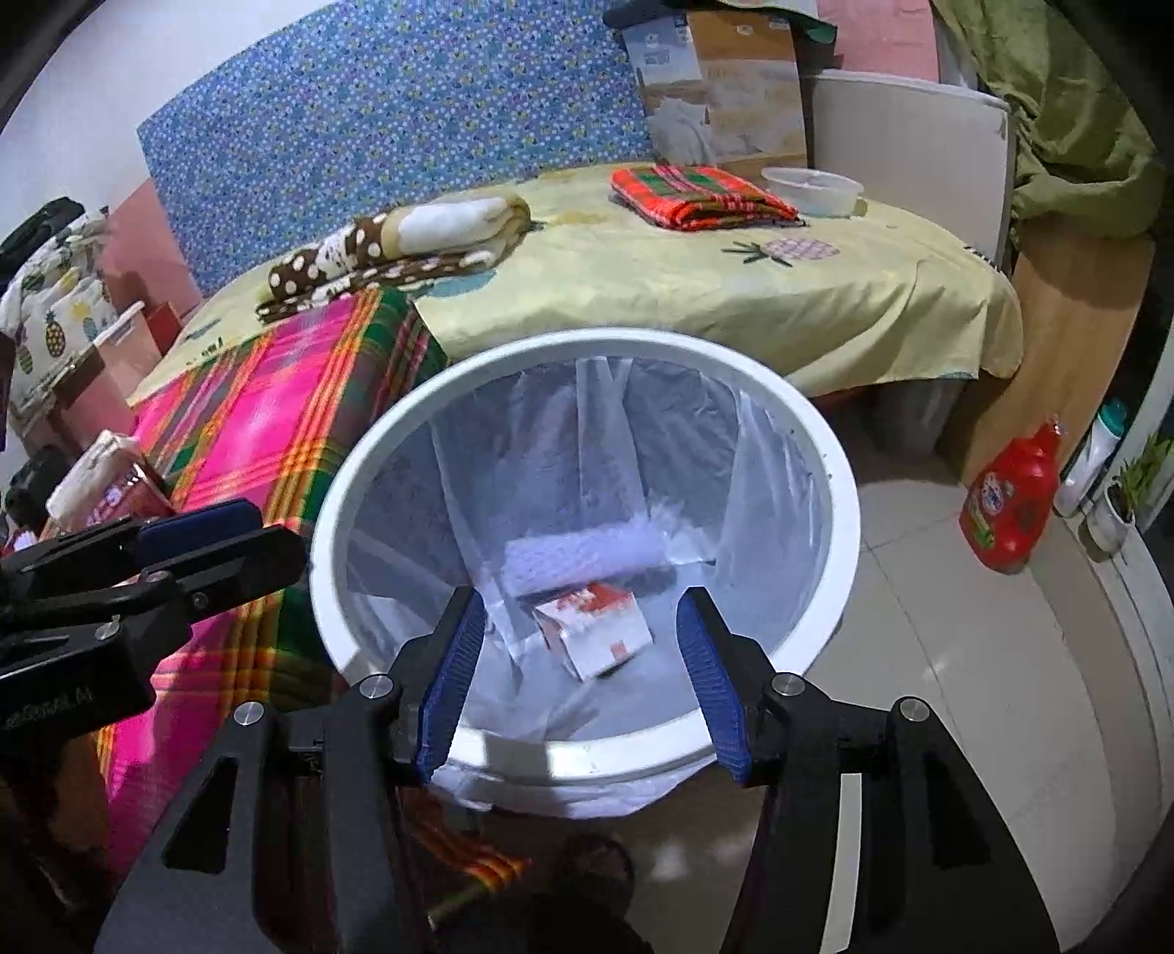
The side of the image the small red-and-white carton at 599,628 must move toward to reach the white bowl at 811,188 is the right.
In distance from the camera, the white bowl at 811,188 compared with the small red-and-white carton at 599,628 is farther.
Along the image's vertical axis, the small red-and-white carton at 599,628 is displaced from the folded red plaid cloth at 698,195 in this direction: down.
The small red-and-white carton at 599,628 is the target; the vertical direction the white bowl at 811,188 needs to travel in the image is down.
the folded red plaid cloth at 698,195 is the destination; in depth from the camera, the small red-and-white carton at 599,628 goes farther
